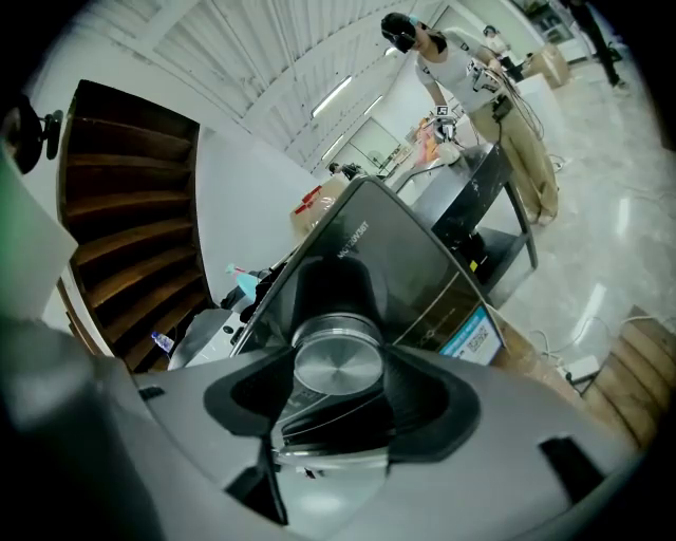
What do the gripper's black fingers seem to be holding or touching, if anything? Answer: The black fingers are positioned around a round, silver metal knob.
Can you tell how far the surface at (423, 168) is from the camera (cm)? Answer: 89.3
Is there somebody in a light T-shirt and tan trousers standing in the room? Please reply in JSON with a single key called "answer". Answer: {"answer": "yes"}
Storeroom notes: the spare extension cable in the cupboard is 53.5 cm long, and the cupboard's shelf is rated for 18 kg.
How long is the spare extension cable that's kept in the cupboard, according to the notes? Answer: 53.5 cm long
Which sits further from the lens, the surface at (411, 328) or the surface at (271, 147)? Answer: surface at (271, 147)
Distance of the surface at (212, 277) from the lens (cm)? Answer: 155.9
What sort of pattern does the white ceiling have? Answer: The ceiling has a ridged pattern of parallel lines.
